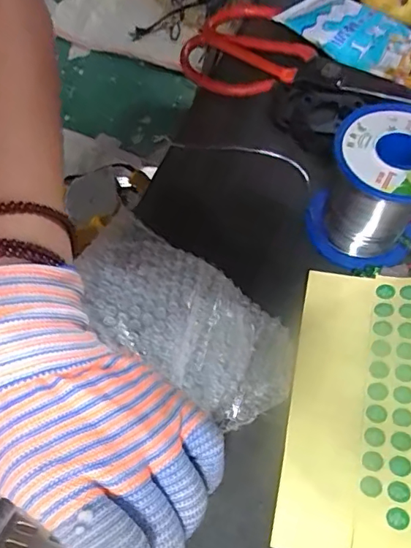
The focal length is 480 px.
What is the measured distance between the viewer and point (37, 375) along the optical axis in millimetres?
177

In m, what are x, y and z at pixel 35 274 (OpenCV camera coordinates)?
(-0.073, 0.001, 0.203)

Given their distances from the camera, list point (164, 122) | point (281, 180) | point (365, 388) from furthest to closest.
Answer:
point (164, 122), point (281, 180), point (365, 388)

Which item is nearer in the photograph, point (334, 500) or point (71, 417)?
point (71, 417)

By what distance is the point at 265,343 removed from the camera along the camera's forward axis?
0.247 metres

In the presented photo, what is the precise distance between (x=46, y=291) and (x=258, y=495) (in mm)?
137

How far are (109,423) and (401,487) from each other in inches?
5.57

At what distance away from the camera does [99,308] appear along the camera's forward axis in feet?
0.821

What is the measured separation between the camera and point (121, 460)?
163mm

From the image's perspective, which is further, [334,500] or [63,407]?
[334,500]

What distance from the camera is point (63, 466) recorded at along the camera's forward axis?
0.501 ft

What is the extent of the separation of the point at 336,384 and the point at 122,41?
72.59 inches

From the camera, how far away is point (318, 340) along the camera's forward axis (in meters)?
0.265

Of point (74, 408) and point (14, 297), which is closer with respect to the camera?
point (74, 408)

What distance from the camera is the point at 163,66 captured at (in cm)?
171.3

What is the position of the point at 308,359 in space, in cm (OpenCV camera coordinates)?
(5.5, 4.7, 25.7)

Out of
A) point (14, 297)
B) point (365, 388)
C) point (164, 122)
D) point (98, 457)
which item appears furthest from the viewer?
point (164, 122)

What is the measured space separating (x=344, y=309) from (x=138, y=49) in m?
1.733

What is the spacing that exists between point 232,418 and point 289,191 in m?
0.160

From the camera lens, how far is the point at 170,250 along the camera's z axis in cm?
28.5

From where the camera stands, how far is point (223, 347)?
0.788 ft

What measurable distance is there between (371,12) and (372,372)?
0.286 metres

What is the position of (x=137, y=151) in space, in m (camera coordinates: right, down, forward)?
(-0.206, -0.350, 1.485)
